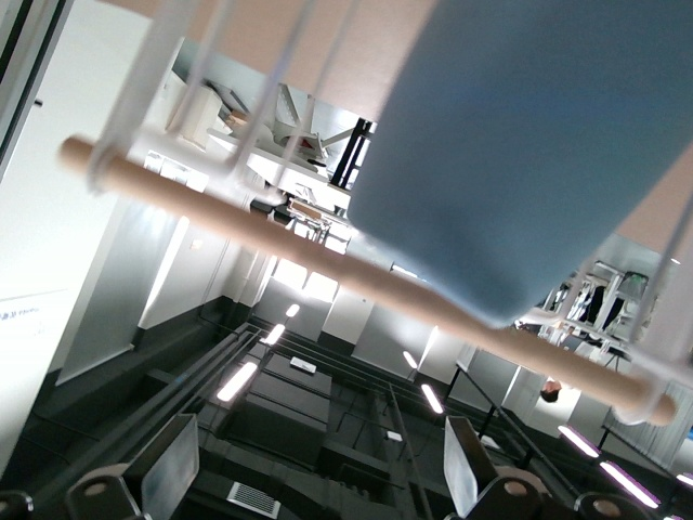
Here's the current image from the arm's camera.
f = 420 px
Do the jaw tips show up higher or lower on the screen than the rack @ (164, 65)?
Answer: The jaw tips are lower in the 2D image.
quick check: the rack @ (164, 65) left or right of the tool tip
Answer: Left, I think.
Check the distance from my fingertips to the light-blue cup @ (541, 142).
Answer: It measures 12.5 centimeters.
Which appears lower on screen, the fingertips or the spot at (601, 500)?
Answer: The spot at (601, 500) is lower in the picture.
